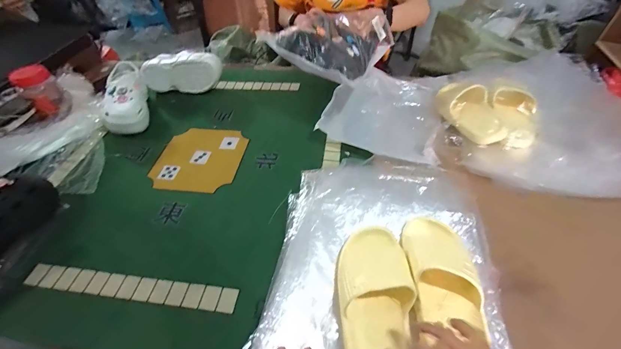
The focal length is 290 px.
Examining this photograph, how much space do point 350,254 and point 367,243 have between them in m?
0.034

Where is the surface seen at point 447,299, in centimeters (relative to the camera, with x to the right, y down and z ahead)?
(20.0, 18.3, 43.2)

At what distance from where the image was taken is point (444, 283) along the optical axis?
446 millimetres

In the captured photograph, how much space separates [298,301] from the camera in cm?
45.2

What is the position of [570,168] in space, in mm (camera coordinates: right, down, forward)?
(531, -13, 600)

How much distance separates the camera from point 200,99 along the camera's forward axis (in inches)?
34.95

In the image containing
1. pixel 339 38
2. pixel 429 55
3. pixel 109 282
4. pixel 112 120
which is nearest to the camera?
pixel 109 282

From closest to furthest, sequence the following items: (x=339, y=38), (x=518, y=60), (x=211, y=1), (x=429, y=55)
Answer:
(x=339, y=38)
(x=518, y=60)
(x=429, y=55)
(x=211, y=1)

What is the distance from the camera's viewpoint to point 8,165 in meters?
0.694

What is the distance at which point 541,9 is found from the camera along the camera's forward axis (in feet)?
5.959

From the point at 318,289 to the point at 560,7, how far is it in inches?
89.85

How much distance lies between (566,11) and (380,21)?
5.692 feet

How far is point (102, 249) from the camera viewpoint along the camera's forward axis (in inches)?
22.84

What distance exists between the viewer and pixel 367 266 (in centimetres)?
45.3

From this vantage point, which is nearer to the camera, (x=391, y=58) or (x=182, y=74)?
(x=182, y=74)

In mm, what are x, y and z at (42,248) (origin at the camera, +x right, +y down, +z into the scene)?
(-510, 141, 559)

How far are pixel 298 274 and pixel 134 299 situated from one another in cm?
28.7

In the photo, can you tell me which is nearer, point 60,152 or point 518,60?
point 60,152

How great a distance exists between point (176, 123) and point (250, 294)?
0.563 meters

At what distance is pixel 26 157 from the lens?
71.1cm

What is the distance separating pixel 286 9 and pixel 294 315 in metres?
0.942

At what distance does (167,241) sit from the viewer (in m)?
0.600

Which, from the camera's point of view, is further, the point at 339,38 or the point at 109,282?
the point at 339,38
